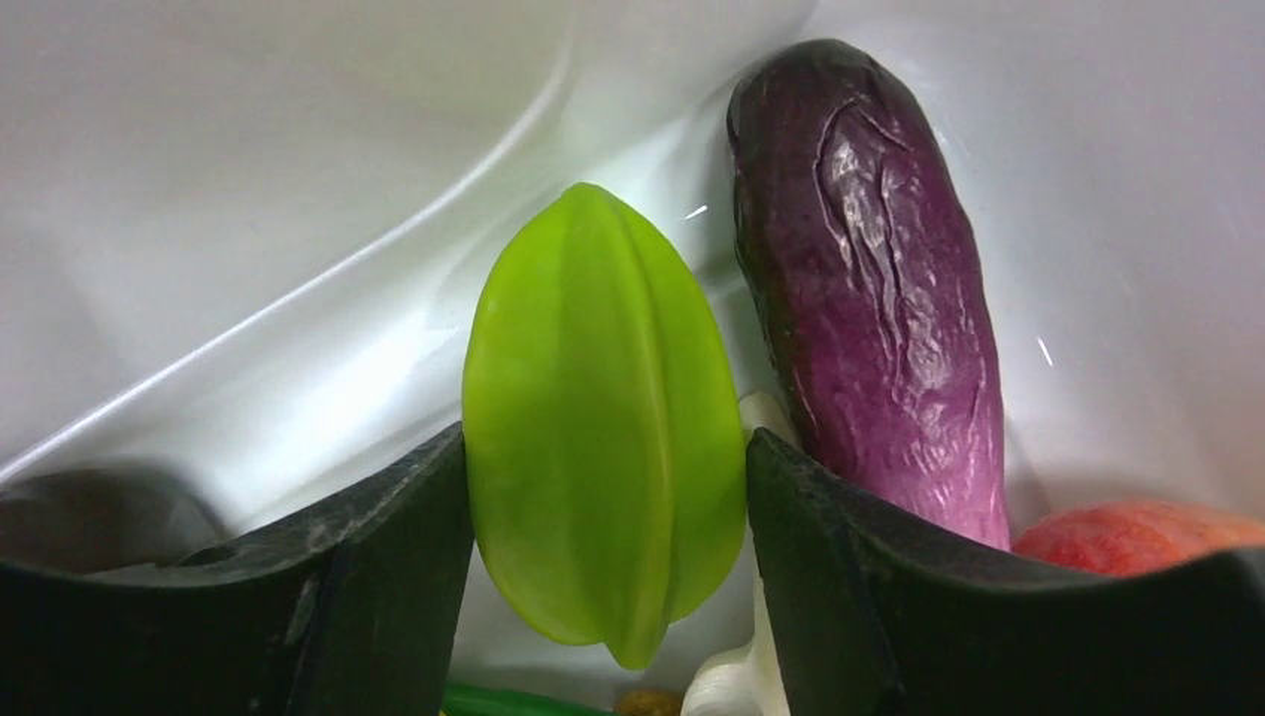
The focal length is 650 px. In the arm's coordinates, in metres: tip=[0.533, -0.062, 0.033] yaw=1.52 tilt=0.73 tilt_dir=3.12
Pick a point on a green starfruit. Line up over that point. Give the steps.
Green starfruit: at (598, 399)
Going straight down, the gripper lands at: (612, 445)
Error right in the picture ≈ -0.001 m
Error up in the picture ≈ 0.017 m
Picture right, in the arm's axes = (cos(yaw), sin(yaw)) = (cos(1.52), sin(1.52)) = (0.051, 0.999)
Picture up, in the arm's axes = (-sin(yaw), cos(yaw)) = (-0.999, 0.051)
Move = error right · picture right + error up · picture up = -0.001 · (0.051, 0.999) + 0.017 · (-0.999, 0.051) = (-0.017, 0.000) m
Target = tip + move = (0.533, -0.062) + (-0.017, 0.000) = (0.516, -0.062) m
Distance to move = √((-0.017)² + 0.000²) = 0.017 m
Lined up before moving (within 0.02 m)? 0.017 < 0.02, so yes
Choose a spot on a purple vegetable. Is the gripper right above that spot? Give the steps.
Purple vegetable: at (858, 257)
Going straight down, the gripper lands at: (612, 445)
Error right in the picture ≈ 0.045 m
Error up in the picture ≈ 0.042 m
Picture right, in the arm's axes = (cos(yaw), sin(yaw)) = (cos(1.52), sin(1.52)) = (0.051, 0.999)
Picture up, in the arm's axes = (-sin(yaw), cos(yaw)) = (-0.999, 0.051)
Move = error right · picture right + error up · picture up = 0.045 · (0.051, 0.999) + 0.042 · (-0.999, 0.051) = (-0.040, 0.047) m
Target = tip + move = (0.533, -0.062) + (-0.040, 0.047) = (0.493, -0.015) m
Distance to move = √((-0.040)² + 0.047²) = 0.062 m
Lined up (within 0.02 m)? 0.062 ≥ 0.02, so no
